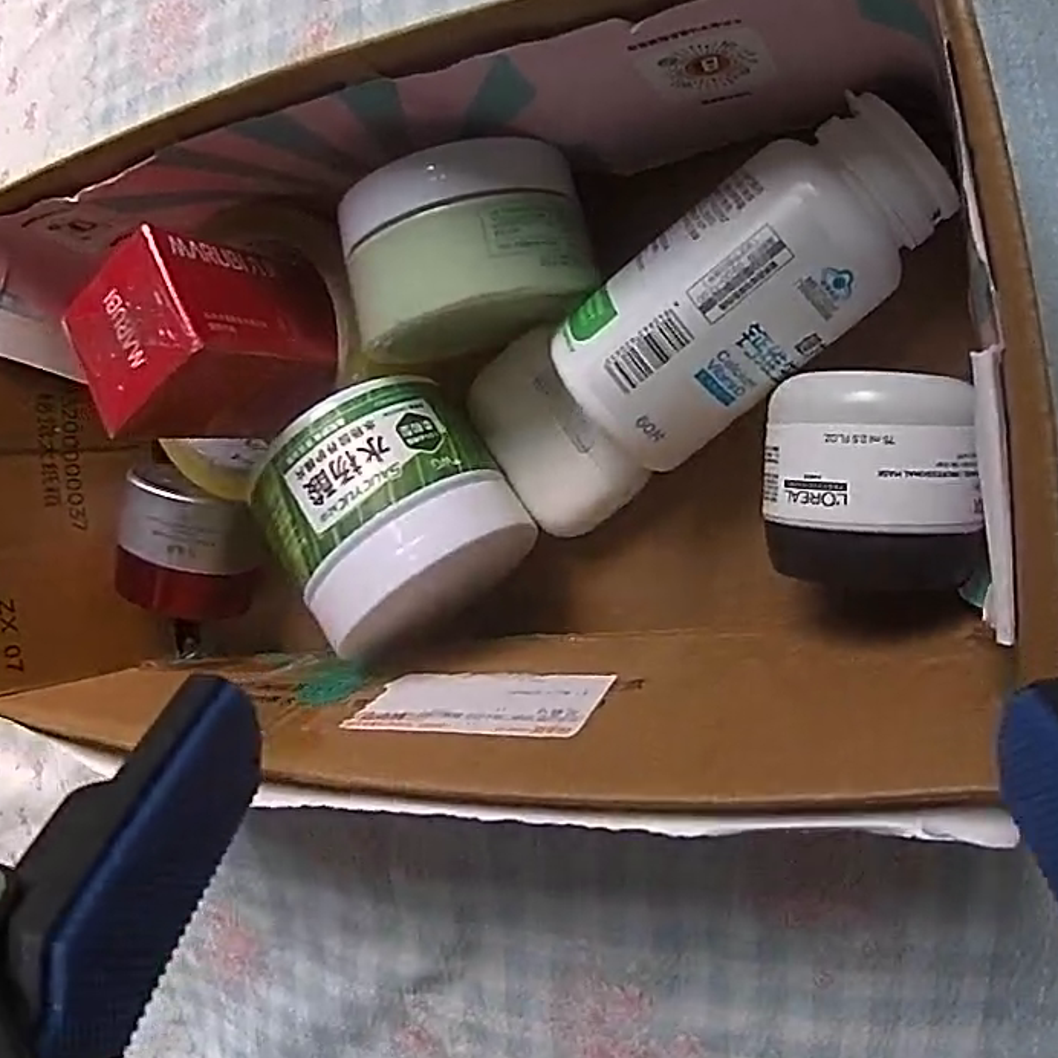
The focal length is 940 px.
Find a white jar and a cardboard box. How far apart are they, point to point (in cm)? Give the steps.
White jar: pixel (792, 243), depth ≈ 21.2 cm
Cardboard box: pixel (759, 693), depth ≈ 20.9 cm
Difference in the image plane ≈ 10.4 cm
Depth difference = 21.2 − 20.9 = 0.3 cm
Distance = √(difference in the image plane² + depth difference²) = √(10.4² + 0.3²) = 10.4 cm
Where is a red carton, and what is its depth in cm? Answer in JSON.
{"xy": [190, 334], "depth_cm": 21.1}
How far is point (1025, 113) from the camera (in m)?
0.236
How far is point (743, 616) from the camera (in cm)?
26.2
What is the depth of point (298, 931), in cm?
31.8
